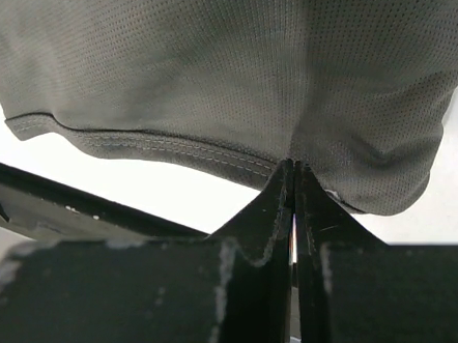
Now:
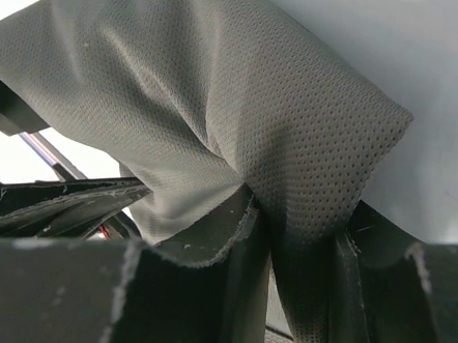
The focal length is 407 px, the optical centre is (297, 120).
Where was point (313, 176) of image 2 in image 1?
moved
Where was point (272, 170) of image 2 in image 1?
moved
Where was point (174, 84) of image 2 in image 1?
out of view
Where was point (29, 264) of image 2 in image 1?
on the gripper
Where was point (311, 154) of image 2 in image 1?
moved
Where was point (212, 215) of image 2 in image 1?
on the gripper
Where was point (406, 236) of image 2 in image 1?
on the gripper
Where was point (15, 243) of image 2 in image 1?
on the gripper
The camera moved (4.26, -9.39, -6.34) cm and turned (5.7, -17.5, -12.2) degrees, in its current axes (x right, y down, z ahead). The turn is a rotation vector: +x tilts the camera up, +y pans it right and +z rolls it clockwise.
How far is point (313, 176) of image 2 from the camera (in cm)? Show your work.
Same point in image 1: it moved, so can't triangulate
Depth ≈ 9.8 cm
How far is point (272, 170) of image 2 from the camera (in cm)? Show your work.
Same point in image 1: it moved, so can't triangulate
Depth ≈ 10.4 cm
